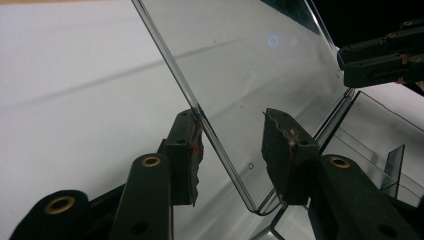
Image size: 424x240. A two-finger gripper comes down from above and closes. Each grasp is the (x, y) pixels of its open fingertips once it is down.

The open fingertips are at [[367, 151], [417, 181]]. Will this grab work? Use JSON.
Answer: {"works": true}

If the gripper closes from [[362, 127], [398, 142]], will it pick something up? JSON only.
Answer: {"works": false, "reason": "misses"}

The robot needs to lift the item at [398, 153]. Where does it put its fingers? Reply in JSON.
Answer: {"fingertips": [[375, 156], [407, 174]]}

